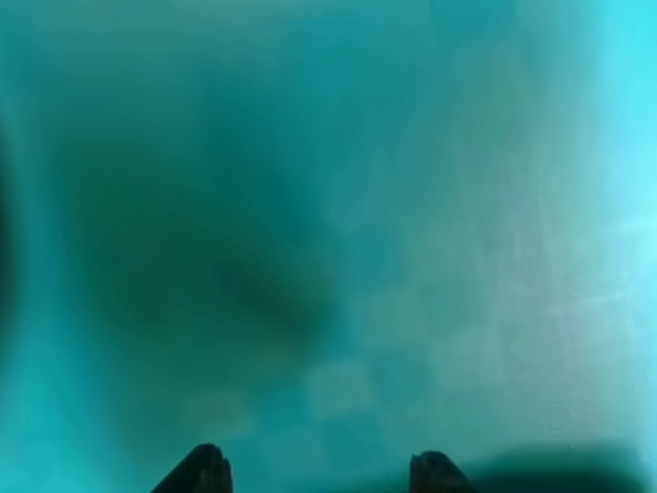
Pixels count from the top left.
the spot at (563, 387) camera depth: 0.13 metres
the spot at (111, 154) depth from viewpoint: 0.11 metres
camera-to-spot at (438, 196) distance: 0.11 metres
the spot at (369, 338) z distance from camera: 0.13 metres
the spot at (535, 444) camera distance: 0.13 metres
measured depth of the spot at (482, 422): 0.13 metres
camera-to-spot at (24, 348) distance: 0.13 metres
